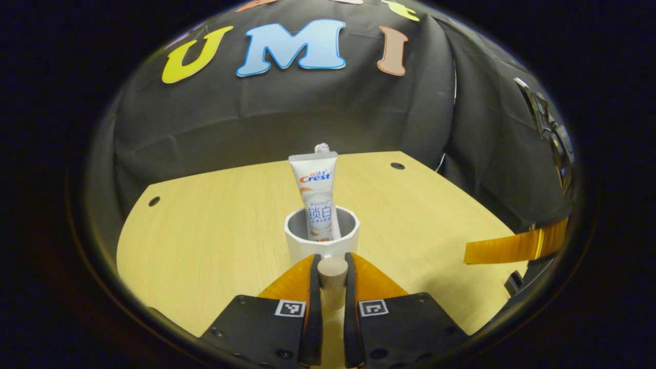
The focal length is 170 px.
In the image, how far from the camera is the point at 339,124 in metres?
0.612

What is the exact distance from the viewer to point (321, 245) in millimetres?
141

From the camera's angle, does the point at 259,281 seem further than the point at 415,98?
No

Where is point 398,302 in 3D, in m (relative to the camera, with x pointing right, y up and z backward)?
(0.038, -0.070, -0.061)

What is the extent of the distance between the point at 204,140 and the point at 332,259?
0.650m

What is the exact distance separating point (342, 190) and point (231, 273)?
361 mm

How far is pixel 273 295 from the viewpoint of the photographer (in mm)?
76

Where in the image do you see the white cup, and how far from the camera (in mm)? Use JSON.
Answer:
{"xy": [316, 250], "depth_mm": 143}

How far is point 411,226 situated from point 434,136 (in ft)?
2.441

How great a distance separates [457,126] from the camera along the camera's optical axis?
65.6 cm

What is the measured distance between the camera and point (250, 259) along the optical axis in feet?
0.862

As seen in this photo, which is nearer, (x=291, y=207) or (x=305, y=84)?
(x=291, y=207)

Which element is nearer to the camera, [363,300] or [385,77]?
[363,300]

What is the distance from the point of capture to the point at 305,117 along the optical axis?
561mm

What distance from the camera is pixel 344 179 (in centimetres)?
51.2

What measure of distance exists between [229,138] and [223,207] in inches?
12.29

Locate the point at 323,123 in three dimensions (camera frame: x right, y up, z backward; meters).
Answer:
(-0.019, 0.278, -0.593)

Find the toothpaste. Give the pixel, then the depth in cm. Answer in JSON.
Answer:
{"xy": [316, 197], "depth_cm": 15.0}

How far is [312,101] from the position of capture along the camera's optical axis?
530mm
